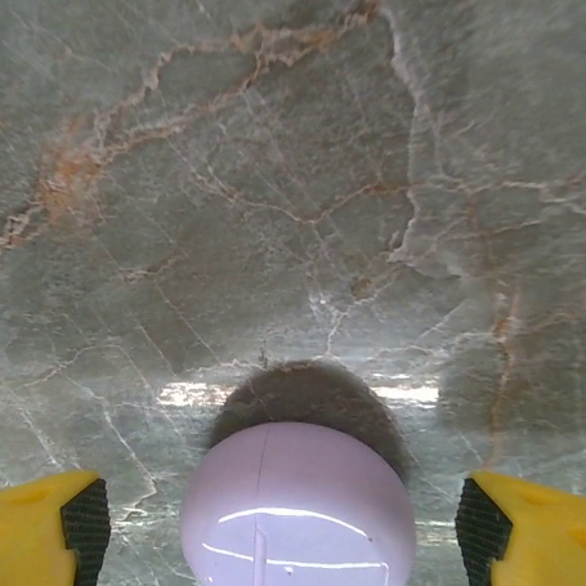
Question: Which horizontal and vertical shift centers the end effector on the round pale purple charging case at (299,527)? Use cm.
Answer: 0.3 right, 0.2 down

